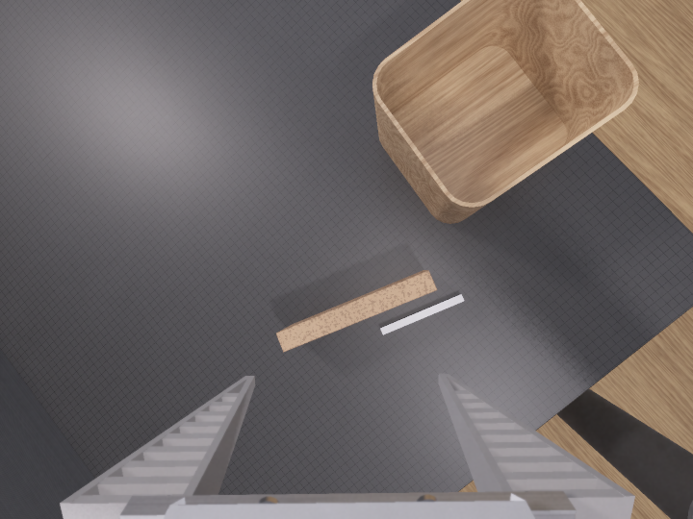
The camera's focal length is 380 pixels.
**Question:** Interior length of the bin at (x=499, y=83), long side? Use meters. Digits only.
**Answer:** 0.201

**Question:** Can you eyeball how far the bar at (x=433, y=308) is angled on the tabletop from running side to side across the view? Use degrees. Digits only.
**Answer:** 24

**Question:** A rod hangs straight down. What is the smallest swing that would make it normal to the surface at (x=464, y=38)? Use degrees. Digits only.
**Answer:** 90

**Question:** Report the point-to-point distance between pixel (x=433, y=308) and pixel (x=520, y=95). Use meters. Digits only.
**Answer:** 0.306

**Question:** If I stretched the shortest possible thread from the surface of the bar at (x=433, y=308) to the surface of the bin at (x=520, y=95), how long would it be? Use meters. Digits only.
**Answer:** 0.096

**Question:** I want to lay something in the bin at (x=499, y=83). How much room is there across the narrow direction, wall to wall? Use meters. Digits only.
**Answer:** 0.172

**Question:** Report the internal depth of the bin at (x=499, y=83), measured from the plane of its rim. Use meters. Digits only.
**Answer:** 0.141

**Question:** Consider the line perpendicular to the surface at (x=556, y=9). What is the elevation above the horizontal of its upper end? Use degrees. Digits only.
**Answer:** 0

